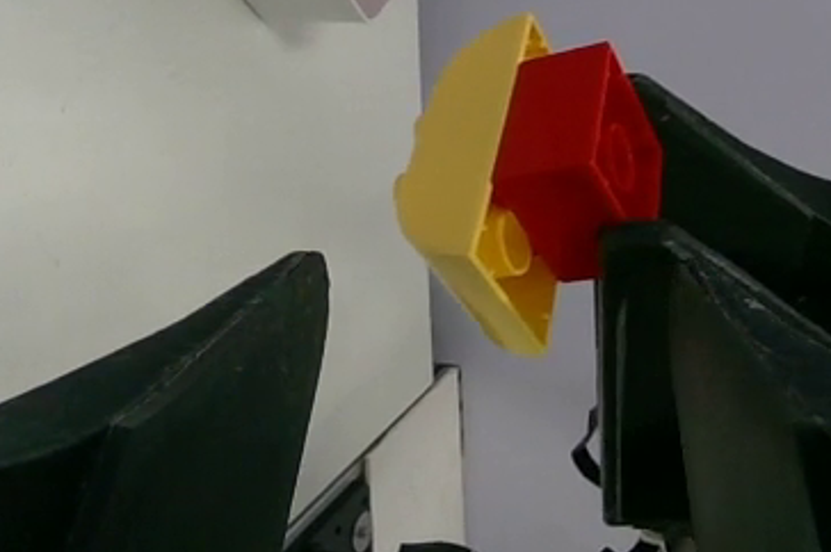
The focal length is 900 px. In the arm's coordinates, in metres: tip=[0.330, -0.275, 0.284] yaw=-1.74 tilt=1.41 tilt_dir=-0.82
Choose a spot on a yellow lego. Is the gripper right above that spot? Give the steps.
Yellow lego: at (471, 238)
Where the gripper would land: (484, 271)
Gap right in the picture ≈ -0.003 m
Gap up in the picture ≈ 0.007 m
Picture right, in the arm's axes = (cos(yaw), sin(yaw)) = (cos(-1.74), sin(-1.74)) = (-0.168, -0.986)
Picture up, in the arm's axes = (-sin(yaw), cos(yaw)) = (0.986, -0.168)
Move = gap right * picture right + gap up * picture up = -0.003 * (-0.168, -0.986) + 0.007 * (0.986, -0.168) = (0.007, 0.002) m
Target = tip + move = (0.330, -0.275) + (0.007, 0.002) = (0.337, -0.273) m
Length of the move = sqrt(0.007^2 + 0.002^2) = 0.007 m
Lined up (within 0.02 m)? 0.007 < 0.02, so yes
